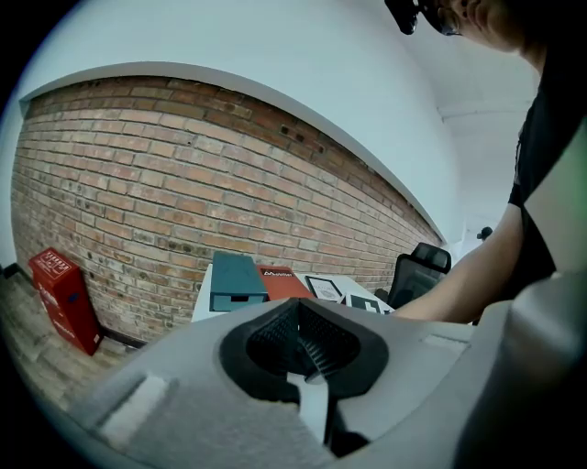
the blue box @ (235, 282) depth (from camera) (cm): 36
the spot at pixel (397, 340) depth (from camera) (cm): 5
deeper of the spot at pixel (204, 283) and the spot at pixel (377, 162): spot at pixel (377, 162)
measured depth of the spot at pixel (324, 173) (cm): 64
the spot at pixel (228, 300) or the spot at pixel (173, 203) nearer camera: spot at pixel (228, 300)
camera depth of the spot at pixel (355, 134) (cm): 50
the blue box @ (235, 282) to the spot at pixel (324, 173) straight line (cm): 60
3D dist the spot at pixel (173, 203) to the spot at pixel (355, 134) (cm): 79
